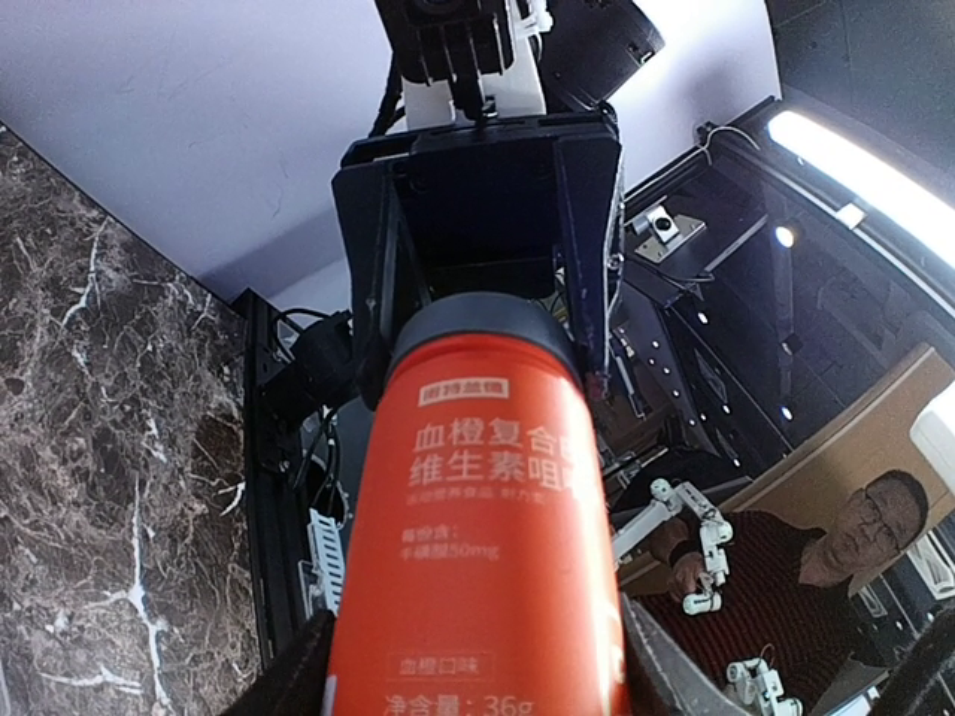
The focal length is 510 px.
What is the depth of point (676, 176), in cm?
77.3
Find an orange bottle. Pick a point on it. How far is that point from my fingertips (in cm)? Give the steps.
Where the fingertips would meet: pixel (477, 631), depth ~ 9.2 cm
Orange bottle: pixel (479, 603), depth ~ 6.7 cm
Forward = object depth - fingertip depth = 6.7 - 9.2 = -2.5 cm
Right of the fingertips ~ 0.0 cm
Down from the fingertips ~ -2.0 cm
Total distance = sqrt(forward**2 + right**2 + down**2) = sqrt((-2.5)**2 + 0.0**2 + (-2.0)**2) = 3.2 cm
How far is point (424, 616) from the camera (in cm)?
6.6
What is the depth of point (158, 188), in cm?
55.2
